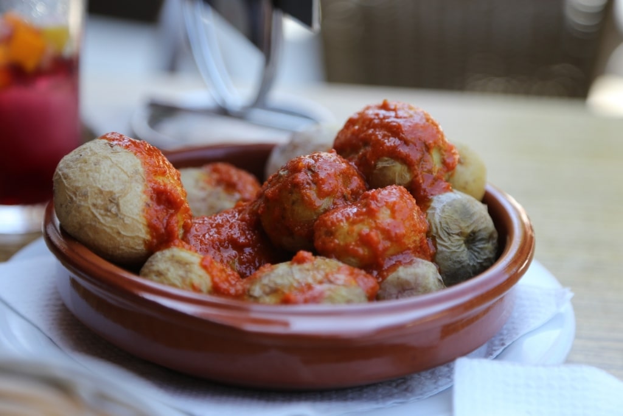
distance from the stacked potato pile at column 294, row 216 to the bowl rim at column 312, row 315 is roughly 6.0 cm
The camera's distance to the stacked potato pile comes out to 37.2 cm.
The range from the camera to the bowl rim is 32.1 cm.
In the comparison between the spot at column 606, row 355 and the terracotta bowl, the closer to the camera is the terracotta bowl.
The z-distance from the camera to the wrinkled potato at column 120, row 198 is 36.0 cm.
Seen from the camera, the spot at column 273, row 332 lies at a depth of 31.9 cm.
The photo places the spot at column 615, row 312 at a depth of 44.9 cm.
